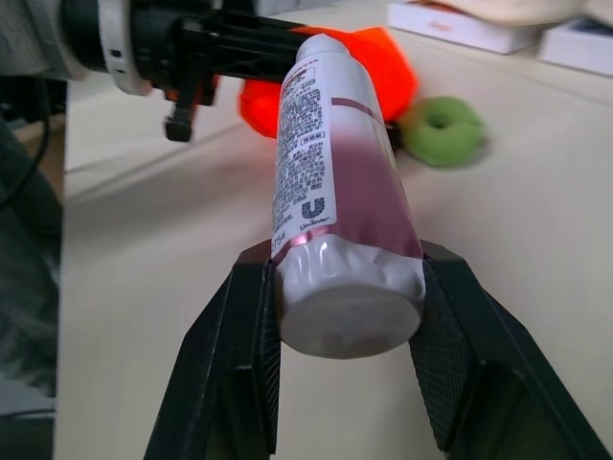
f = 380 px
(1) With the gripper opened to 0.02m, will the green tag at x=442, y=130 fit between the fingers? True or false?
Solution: False
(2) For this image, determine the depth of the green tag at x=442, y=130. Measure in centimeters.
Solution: 24.2cm
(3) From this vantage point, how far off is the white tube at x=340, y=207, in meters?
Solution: 0.077m
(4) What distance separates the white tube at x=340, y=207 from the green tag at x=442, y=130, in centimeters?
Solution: 19.3cm
